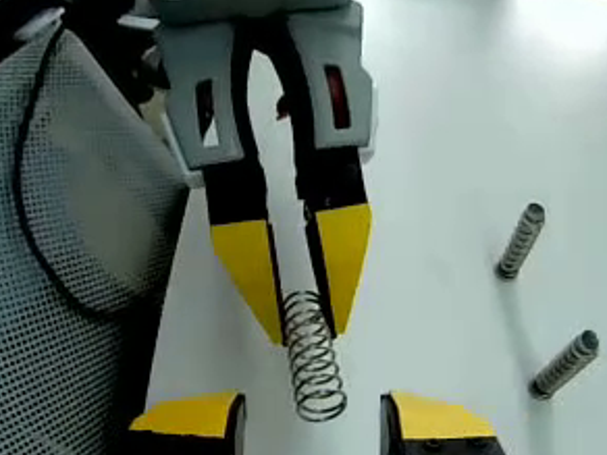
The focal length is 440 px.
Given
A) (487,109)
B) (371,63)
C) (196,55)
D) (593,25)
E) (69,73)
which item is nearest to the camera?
(196,55)

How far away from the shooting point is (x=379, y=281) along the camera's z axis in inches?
10.49

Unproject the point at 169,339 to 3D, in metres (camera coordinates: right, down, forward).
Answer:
(-0.077, 0.066, 0.242)

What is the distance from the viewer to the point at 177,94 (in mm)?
158

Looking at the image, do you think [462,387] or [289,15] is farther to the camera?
[462,387]

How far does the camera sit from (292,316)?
159mm

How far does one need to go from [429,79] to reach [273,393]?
1.121ft

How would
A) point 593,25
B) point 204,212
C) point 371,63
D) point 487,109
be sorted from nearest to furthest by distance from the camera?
point 204,212 < point 487,109 < point 371,63 < point 593,25

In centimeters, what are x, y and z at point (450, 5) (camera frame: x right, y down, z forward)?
(22.0, -32.5, 56.8)

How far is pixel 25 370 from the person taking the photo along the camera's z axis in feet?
0.64

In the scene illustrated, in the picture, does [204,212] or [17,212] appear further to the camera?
[204,212]

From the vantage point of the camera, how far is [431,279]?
0.27m

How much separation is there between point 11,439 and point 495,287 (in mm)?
291

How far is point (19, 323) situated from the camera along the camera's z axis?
0.20 meters

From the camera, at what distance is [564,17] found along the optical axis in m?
0.56

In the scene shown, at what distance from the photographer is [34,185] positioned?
224 mm

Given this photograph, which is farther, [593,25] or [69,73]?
[593,25]

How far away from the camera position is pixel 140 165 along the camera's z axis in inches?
11.95

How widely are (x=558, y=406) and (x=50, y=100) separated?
353 mm

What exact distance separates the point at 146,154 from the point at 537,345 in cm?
29.5

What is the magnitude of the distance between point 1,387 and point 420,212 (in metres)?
0.28

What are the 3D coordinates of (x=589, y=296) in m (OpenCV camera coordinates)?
(0.189, 0.050, 0.247)

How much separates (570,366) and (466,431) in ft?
0.45
